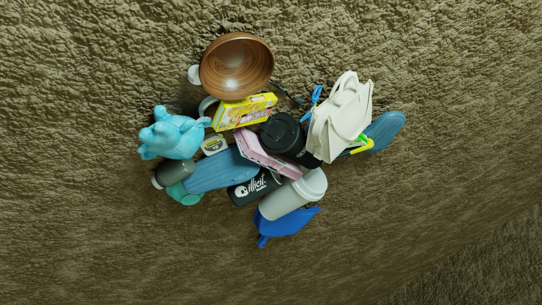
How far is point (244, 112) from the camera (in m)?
0.863
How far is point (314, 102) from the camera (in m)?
0.941
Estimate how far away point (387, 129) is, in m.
1.083
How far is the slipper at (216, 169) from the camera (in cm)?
101.5
